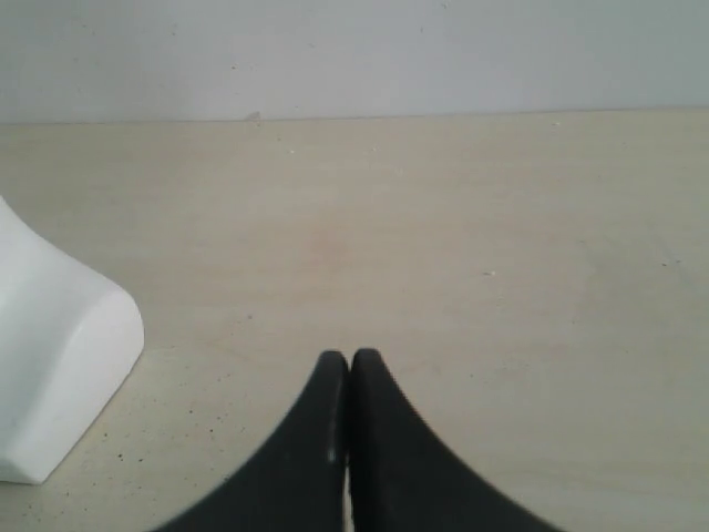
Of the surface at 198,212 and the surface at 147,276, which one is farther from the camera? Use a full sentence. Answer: From the camera's viewpoint, the farther of the surface at 147,276 and the surface at 198,212 is the surface at 198,212.
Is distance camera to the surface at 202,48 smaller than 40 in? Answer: Yes.
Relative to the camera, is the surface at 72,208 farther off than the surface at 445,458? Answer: Yes.
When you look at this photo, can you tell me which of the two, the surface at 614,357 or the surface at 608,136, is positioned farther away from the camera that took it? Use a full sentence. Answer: Measured from the camera, the farther of the surface at 614,357 and the surface at 608,136 is the surface at 608,136.
